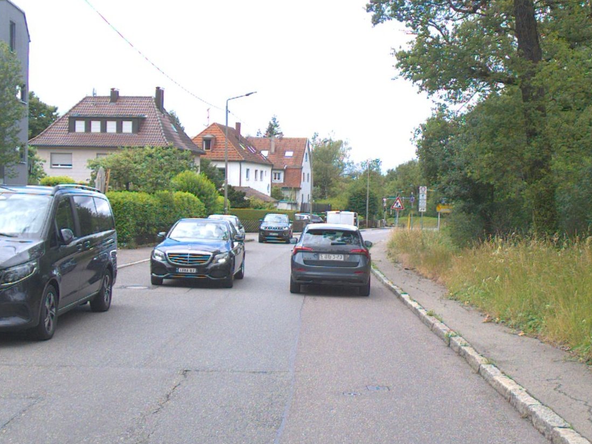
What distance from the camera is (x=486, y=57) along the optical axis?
29491mm

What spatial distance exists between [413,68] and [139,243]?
12.2m

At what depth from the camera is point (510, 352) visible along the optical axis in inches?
395

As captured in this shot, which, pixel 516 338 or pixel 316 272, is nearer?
pixel 516 338

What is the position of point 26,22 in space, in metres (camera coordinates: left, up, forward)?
(13.52, 9.57, 44.49)

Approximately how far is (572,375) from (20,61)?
1557 inches

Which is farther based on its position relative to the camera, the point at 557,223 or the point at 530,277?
the point at 557,223

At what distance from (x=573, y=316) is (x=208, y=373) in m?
4.70

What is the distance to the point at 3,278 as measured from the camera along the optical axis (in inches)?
407

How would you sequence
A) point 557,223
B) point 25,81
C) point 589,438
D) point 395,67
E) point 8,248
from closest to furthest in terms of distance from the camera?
point 589,438 → point 8,248 → point 557,223 → point 395,67 → point 25,81

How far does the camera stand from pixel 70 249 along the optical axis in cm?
1171

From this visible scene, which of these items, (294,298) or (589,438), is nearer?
(589,438)

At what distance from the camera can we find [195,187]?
4600 cm

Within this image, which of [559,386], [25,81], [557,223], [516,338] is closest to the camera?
[559,386]

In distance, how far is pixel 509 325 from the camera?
12.9 m

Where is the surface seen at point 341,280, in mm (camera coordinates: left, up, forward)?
(-924, -1127, 17577)

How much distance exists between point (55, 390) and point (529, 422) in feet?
13.5

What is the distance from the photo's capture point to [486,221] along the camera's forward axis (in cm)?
3681

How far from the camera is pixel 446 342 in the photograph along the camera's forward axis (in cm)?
1157

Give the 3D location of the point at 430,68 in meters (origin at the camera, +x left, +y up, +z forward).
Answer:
(-4.82, 5.25, 30.88)

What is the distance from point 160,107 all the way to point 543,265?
65.2 m

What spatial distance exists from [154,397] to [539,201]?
2223cm

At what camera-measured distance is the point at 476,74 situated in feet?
92.0
